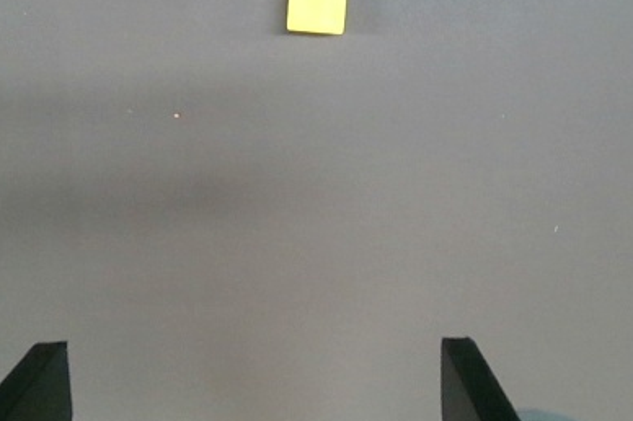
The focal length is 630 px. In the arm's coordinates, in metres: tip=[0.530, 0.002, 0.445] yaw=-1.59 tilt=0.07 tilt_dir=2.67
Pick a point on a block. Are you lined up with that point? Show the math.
Block: at (317, 5)
Going straight down, the gripper lands at: (295, 102)
Gap right in the image ≈ 0.020 m
Gap up in the image ≈ 0.090 m
Image right, in the arm's axes = (cos(yaw), sin(yaw)) = (cos(-1.59), sin(-1.59)) = (-0.019, -1.000)
Image up, in the arm's axes = (-sin(yaw), cos(yaw)) = (1.000, -0.019)
Move = gap right · image right + gap up · image up = 0.020 · (-0.019, -1.000) + 0.090 · (1.000, -0.019) = (0.090, -0.022) m
Goal = tip + move = (0.530, 0.002) + (0.090, -0.022) = (0.620, -0.020) m
Length of the move = √(0.090² + (-0.022)²) = 0.093 m
Lined up (within 0.02 m)? 0.093 ≥ 0.02, so no
